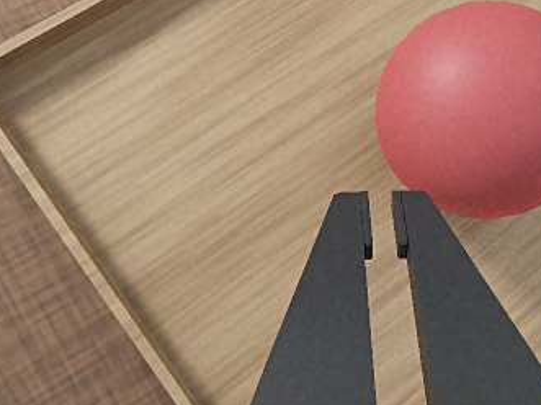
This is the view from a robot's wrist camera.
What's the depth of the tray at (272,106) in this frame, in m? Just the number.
0.202
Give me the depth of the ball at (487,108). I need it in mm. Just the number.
141
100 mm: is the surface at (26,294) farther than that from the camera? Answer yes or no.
yes
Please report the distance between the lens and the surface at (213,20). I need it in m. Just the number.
0.203
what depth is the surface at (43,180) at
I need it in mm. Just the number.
192
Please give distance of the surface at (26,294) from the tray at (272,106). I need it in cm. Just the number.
9.8
